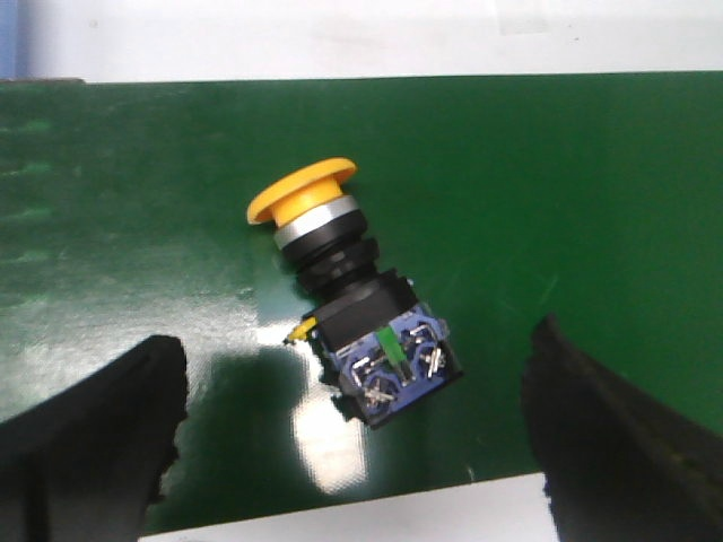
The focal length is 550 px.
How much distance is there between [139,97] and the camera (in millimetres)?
199

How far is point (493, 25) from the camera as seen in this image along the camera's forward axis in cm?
31.2

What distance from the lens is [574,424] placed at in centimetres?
8.9

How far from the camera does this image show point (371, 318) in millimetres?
165

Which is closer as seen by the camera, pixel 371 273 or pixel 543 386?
pixel 543 386

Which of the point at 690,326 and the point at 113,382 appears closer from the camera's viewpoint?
the point at 113,382

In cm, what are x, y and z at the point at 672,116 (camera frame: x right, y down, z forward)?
(13.2, -5.5, 23.7)

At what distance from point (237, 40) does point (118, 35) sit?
5.7 centimetres

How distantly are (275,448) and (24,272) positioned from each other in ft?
0.324

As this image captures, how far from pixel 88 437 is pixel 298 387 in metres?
0.113

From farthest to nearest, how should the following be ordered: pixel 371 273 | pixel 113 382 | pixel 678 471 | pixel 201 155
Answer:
pixel 201 155 → pixel 371 273 → pixel 113 382 → pixel 678 471

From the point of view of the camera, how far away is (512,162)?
0.219m

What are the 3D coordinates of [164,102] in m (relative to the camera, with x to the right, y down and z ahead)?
(-0.071, -0.052, 0.200)

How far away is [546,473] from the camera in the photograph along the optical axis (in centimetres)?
9.7

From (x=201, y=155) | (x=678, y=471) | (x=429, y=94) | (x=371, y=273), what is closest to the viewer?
(x=678, y=471)

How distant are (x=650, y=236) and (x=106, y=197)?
0.204m

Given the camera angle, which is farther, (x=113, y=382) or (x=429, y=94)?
(x=429, y=94)

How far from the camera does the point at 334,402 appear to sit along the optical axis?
0.188 meters

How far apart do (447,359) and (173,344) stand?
89mm

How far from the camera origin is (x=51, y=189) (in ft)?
0.614

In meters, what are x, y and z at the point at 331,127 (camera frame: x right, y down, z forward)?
(-0.012, -0.045, 0.209)

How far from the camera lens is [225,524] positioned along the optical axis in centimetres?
19.0

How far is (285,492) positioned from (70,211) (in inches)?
4.59
